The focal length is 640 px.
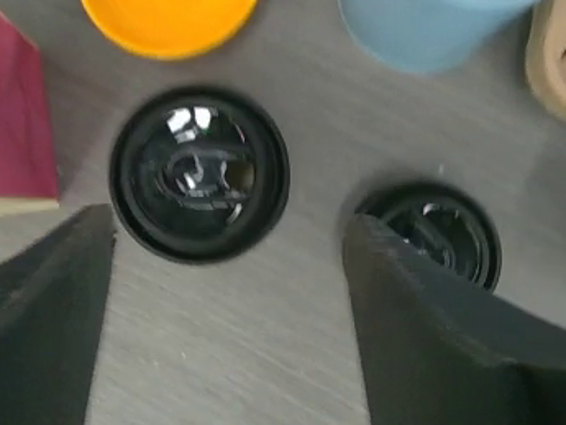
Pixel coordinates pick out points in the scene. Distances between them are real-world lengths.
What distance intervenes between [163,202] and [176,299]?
0.437 feet

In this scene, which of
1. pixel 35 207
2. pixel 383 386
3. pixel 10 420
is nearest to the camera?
pixel 10 420

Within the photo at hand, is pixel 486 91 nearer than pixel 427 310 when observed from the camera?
No

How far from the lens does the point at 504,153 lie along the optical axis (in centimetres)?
42.4

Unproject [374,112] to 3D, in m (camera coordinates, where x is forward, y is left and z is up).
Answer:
(0.422, -0.060, 0.066)

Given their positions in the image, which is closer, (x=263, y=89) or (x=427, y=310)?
(x=427, y=310)

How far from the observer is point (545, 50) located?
0.361 metres

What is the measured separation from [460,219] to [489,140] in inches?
2.89

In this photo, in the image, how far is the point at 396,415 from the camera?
10.6cm

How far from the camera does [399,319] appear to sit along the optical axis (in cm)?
10.2

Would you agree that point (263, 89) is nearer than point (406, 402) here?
No

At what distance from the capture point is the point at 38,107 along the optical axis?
0.392 meters

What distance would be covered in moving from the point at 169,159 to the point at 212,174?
2.2 cm

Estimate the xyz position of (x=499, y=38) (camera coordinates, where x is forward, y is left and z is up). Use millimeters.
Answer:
(423, -142, 115)

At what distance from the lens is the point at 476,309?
90 mm

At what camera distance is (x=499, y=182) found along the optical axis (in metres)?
0.424

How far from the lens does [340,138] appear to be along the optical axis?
16.61 inches

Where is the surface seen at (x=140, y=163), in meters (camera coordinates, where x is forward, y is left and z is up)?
(0.303, 0.068, 0.024)

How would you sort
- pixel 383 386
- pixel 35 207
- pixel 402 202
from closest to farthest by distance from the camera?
pixel 383 386, pixel 402 202, pixel 35 207

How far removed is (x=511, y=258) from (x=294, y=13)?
0.694ft

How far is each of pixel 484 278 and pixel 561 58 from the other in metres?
0.144

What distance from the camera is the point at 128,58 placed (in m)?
0.419

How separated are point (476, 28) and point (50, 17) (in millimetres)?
276
